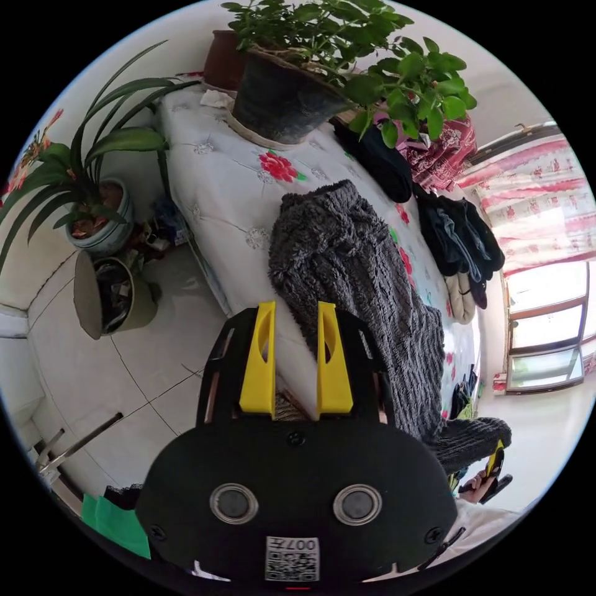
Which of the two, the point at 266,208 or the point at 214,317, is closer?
the point at 266,208

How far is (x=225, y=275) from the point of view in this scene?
197 mm

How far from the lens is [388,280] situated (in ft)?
0.79

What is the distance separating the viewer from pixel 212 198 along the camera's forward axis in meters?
0.17

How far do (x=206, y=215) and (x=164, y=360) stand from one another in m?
0.77

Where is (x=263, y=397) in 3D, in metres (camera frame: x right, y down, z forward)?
(-0.015, 0.038, 0.064)

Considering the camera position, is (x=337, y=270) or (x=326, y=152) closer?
(x=337, y=270)

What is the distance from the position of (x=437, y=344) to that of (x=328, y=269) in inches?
14.27

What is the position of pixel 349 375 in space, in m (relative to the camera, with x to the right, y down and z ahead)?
(0.022, 0.032, 0.072)

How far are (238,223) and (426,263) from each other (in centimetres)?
55.2

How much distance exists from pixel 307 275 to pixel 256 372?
107mm

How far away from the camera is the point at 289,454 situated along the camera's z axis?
41 millimetres

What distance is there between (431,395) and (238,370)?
43.8cm

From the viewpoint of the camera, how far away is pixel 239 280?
18.9 cm

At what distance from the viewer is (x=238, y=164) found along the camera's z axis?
0.19 m

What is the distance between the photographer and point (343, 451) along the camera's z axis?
0.04 meters

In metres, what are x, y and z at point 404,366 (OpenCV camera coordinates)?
(0.170, 0.102, 0.245)

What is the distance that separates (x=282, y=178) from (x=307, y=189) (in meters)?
0.04

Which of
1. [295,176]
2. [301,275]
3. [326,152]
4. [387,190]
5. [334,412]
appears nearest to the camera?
[334,412]

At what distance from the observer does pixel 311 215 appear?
0.14 metres

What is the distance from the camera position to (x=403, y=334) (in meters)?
0.24

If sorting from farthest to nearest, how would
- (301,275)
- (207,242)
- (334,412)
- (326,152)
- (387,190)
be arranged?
(387,190)
(326,152)
(207,242)
(301,275)
(334,412)

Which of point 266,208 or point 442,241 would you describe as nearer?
point 266,208
